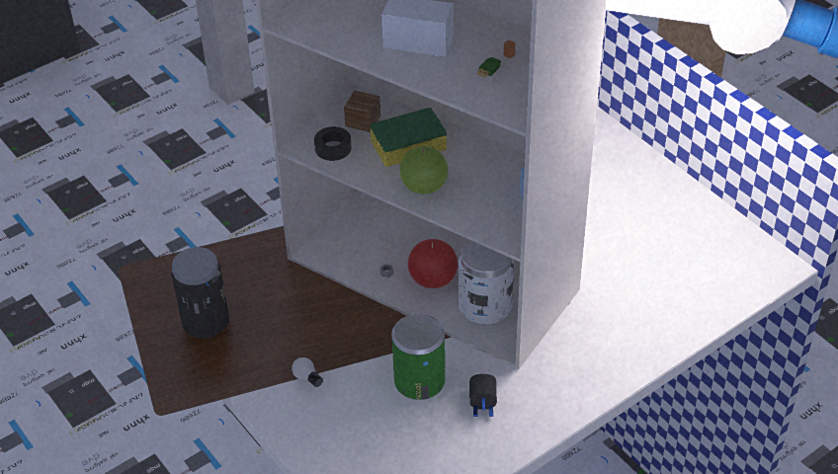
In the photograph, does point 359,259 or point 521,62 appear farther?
point 359,259

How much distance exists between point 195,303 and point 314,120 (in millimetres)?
323

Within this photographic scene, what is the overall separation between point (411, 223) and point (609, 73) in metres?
0.443

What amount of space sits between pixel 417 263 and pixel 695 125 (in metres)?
0.519

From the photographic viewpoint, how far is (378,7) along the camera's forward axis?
1.916 m

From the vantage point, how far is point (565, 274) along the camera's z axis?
2.066 m

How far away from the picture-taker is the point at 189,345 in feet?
6.871

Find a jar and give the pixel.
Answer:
(484, 283)

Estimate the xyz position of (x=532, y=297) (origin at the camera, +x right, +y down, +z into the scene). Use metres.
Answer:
(0.159, 0.085, 1.974)

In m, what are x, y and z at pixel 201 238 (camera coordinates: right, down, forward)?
(-0.532, 0.004, 3.428)

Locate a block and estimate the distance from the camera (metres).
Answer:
[418,26], 1.812 metres

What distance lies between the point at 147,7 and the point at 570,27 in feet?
8.593

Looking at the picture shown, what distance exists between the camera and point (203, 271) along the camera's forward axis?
201.7cm

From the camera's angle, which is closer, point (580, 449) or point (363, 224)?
point (363, 224)

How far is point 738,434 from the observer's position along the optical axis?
2572 mm

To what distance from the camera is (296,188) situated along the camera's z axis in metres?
2.139

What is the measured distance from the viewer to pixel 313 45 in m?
1.859

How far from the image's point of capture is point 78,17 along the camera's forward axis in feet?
13.350

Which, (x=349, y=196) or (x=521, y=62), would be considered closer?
(x=521, y=62)
